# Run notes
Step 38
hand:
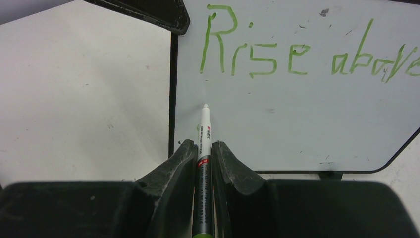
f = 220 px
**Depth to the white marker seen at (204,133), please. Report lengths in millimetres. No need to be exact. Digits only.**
150

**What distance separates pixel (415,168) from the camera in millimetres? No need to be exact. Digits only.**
329

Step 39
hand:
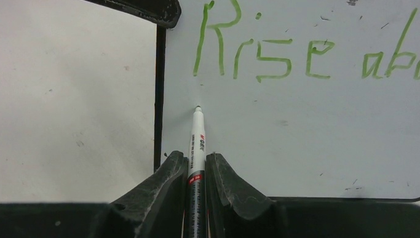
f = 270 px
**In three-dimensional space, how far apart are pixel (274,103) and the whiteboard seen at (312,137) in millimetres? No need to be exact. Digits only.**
56

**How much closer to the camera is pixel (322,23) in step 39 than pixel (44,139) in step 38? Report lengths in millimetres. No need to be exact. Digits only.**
110

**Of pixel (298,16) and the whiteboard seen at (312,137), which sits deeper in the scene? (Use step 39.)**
whiteboard seen at (312,137)

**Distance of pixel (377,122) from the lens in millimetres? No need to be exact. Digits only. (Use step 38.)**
236

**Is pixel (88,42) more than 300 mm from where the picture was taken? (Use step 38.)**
yes

